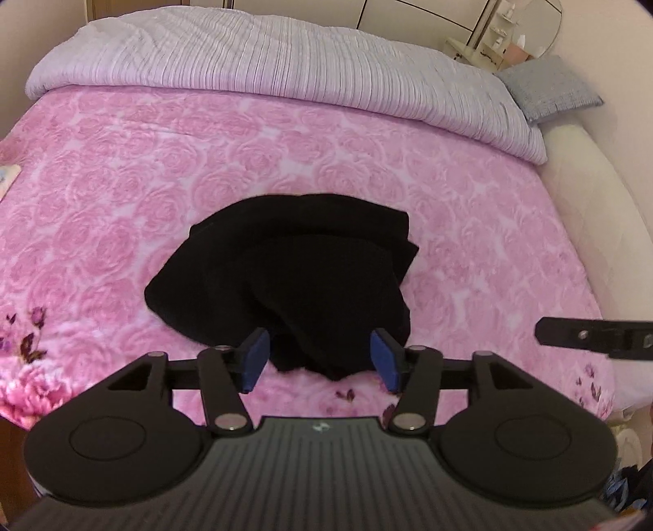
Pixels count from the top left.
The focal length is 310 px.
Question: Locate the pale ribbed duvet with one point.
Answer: 265,61

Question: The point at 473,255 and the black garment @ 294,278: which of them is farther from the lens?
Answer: Farther: the point at 473,255

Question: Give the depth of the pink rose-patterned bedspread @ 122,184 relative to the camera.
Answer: About 0.541 metres from the camera.

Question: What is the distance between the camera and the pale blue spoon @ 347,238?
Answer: I don't see the pale blue spoon anywhere in the frame.

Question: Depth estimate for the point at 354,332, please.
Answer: I'd estimate 0.443 metres.

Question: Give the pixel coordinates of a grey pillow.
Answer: 547,88

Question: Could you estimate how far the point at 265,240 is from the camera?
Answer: Estimated at 0.455 metres.

